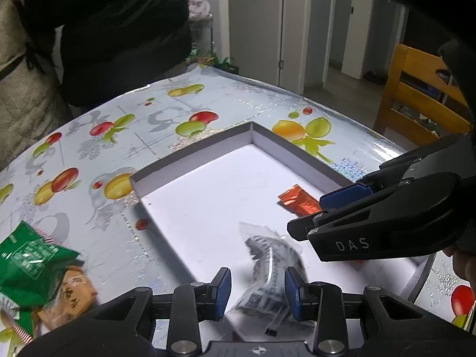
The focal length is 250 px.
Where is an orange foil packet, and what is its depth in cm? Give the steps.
Location: (299, 201)
Endpoints: (291, 213), (308, 193)
Apparent span = √((308 - 291)² + (213 - 193)²) = 26 px
Real span ≈ 3.2 cm
Distance = focal length · real span / apparent span = 250 · 3.2 / 26 = 30.8 cm
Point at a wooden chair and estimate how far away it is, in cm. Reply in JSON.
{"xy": [418, 94], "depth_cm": 65.9}
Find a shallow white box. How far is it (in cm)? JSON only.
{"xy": [203, 151], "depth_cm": 32.8}
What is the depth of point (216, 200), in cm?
29.7
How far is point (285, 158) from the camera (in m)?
0.338
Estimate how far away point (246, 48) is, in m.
2.389
